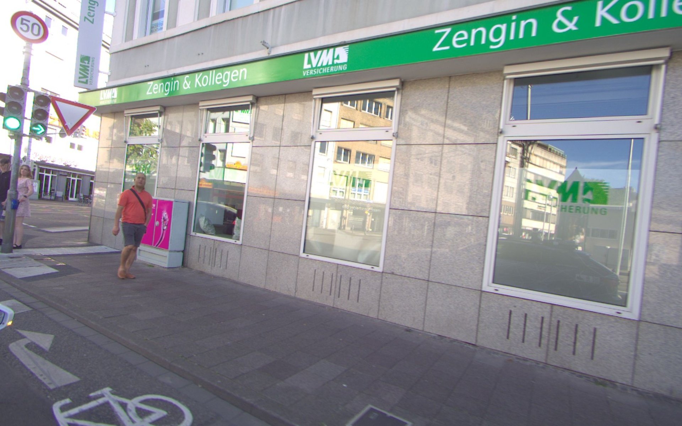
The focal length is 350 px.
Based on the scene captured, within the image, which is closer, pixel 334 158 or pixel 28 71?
pixel 334 158

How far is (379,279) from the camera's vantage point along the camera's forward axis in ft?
16.1

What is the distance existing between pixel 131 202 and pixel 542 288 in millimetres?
6132

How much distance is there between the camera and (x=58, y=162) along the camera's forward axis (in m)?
32.7

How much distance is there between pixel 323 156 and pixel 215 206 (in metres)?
2.96

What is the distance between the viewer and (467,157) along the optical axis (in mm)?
4392

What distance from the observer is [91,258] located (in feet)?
23.9

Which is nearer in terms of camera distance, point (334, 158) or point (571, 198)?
point (571, 198)

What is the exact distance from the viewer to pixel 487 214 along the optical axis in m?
4.23

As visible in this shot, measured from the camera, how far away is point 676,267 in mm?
3368

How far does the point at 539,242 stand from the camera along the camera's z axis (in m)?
4.01

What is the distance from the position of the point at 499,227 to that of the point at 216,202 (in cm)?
568

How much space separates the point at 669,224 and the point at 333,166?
14.1 ft

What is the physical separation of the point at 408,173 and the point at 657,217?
2649mm

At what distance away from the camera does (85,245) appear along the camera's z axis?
8.45 metres

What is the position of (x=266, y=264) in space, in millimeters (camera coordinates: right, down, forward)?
(-1307, 699, 6018)

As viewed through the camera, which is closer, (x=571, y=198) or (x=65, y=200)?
(x=571, y=198)

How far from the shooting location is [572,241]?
12.5ft

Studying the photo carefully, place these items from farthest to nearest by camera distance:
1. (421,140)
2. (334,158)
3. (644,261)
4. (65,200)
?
(65,200) → (334,158) → (421,140) → (644,261)

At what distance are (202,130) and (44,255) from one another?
3968mm

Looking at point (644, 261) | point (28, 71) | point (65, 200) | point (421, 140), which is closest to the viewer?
point (644, 261)

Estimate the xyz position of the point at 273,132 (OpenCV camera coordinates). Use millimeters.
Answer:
(-1188, -1491, 6052)

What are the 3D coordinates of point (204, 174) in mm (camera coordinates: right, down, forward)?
(-2844, -946, 7227)
